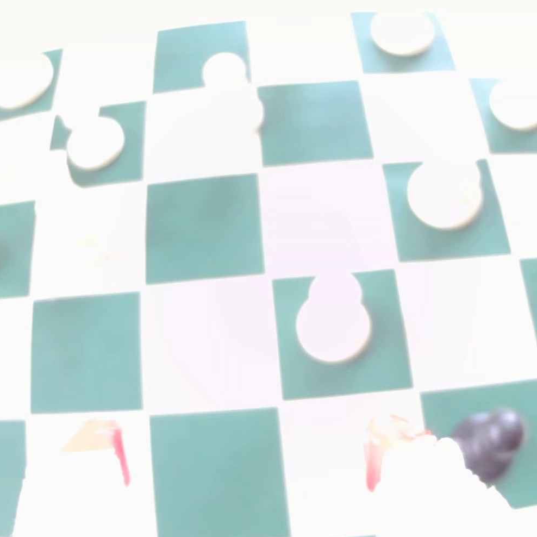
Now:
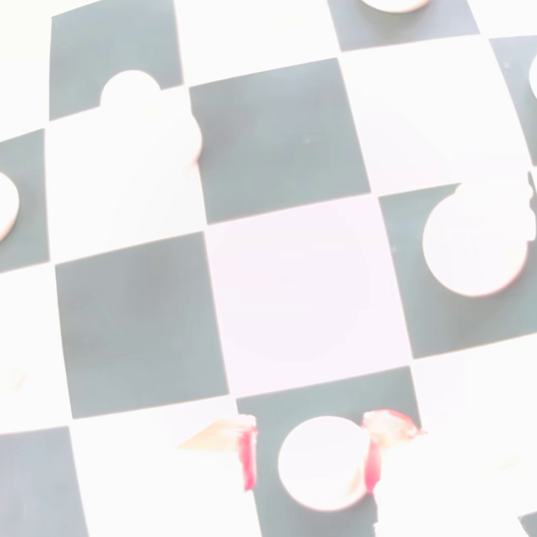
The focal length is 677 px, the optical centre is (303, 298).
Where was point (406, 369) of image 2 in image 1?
[391, 269]
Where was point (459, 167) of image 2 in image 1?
[435, 149]
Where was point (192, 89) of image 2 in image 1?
[258, 88]
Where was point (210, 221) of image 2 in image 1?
[265, 164]
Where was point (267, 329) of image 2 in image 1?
[296, 235]
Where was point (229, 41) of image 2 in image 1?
[286, 60]
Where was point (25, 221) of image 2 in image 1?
[127, 154]
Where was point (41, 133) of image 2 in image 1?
[143, 103]
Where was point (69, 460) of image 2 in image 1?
[135, 313]
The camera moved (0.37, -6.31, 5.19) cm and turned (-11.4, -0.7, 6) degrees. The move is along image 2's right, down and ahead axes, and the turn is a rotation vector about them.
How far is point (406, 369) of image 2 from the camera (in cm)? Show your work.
Same point in image 1: (391, 269)
Lens distortion: small
With the camera's turn undone = (391, 269) rotated by (11.4, 0.7, -6) degrees = (391, 121)
Shift in y = 121 − 369 = -248 px
Pixels from centre = 121 − 298 = -177 px
Depth = (focal length × move down − pixels from centre × move ahead) / shift = (677 × (-6.31) − (-177) × 5.19) / (-248) = (-4271.87 − (-918.63)) / (-248) = -3353.24 / (-248) = 13.5 cm
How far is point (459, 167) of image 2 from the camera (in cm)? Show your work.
Same point in image 1: (435, 149)
Lens distortion: too large to triangulate
Depth by eye ≈ 14.3 cm
